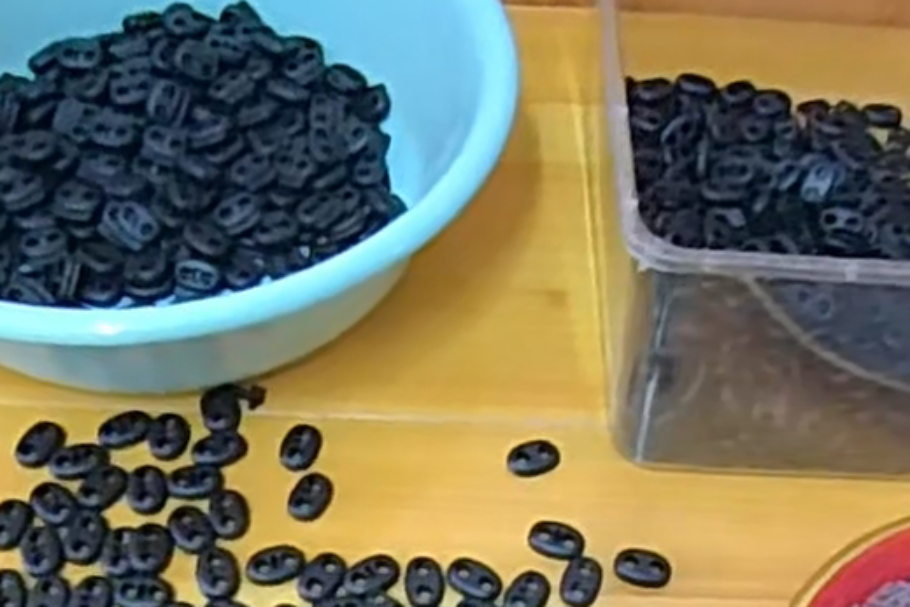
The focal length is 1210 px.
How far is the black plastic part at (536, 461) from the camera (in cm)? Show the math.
Edges: (506, 458), (560, 458)
Actual size ≈ 2.3 cm
Apparent size = 560 - 506 = 54 px
Depth = focal length * actual size / apparent size = 1210 * 2.3 / 54 = 51.5 cm
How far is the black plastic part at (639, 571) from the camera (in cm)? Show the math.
Edges: (613, 561), (672, 576)
Actual size ≈ 2.4 cm
Apparent size = sqrt((672 - 613)^2 + (576 - 561)^2) = 61 px
Depth = focal length * actual size / apparent size = 1210 * 2.4 / 61 = 47.6 cm
